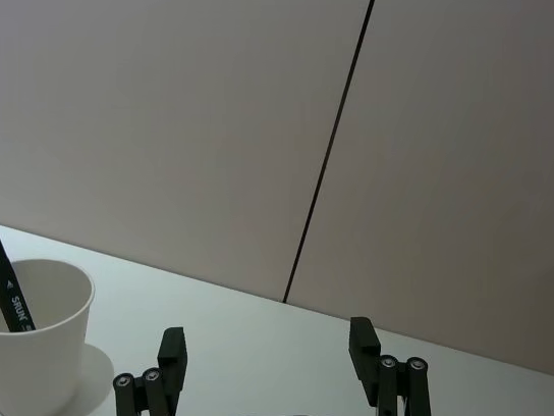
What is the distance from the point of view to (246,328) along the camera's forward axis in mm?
461

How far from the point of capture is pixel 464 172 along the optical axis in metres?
0.414

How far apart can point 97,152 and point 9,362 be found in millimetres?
267

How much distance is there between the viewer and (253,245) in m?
0.489

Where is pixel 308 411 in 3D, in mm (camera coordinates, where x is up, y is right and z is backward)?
(-198, 30, -386)

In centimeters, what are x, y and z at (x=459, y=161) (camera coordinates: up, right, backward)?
(4.6, 18.3, -41.1)

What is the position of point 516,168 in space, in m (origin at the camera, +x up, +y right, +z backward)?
(0.039, 0.237, -0.405)

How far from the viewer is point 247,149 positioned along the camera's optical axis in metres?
0.438

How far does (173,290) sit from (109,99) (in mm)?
235

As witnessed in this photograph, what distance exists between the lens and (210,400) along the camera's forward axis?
1.211ft

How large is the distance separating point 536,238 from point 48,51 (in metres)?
0.558

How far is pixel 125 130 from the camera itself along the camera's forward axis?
17.65 inches

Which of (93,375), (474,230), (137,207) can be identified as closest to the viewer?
(93,375)

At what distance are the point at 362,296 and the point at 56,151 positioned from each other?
1.351 feet

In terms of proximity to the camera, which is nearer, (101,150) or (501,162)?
(501,162)

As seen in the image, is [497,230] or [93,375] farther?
[497,230]

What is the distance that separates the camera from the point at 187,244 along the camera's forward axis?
50.1cm

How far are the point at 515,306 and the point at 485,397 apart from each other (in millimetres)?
109

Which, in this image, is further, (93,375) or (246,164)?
(246,164)

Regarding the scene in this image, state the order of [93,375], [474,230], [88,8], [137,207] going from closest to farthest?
[93,375] → [88,8] → [474,230] → [137,207]

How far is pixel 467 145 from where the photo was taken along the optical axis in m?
0.403

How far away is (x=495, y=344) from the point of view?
499 mm

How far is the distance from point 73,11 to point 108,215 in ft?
0.764
